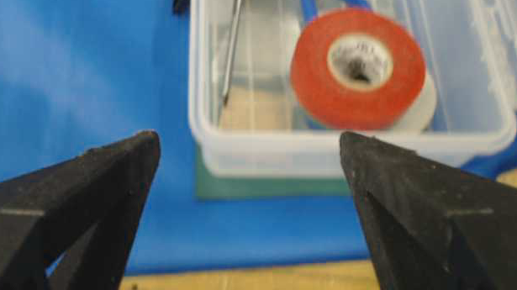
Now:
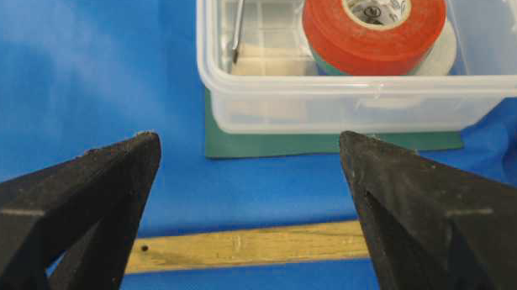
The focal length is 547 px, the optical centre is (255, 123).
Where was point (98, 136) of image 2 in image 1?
hidden
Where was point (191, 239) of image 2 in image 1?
[179, 281]
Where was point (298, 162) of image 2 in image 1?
[284, 206]
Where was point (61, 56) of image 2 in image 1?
[58, 96]
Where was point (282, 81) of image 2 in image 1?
[270, 137]
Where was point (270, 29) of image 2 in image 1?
[259, 73]
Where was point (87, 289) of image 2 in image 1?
on the gripper
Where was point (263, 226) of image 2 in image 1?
[249, 268]
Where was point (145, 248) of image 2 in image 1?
[135, 287]
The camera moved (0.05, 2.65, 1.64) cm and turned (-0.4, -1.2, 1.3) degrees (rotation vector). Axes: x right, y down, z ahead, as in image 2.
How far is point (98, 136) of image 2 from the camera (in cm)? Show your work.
Match in image 1: hidden, so can't triangulate
Depth: about 34.1 cm
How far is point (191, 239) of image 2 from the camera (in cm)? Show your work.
Match in image 1: (179, 281)
Lens distortion: small
Without the rotation = (179, 281) rotated by (0.4, 1.2, -1.3) degrees = (194, 278)
Shift in y = 278 - 239 = 39 px
Pixels from centre = 278 - 123 = 155 px
Depth = (focal length * move down - pixels from centre * move ahead) / shift = (547 * 2.65 - 155 * 1.64) / 39 = (1449.55 - 254.2) / 39 = 1195.35 / 39 = 30.6 cm
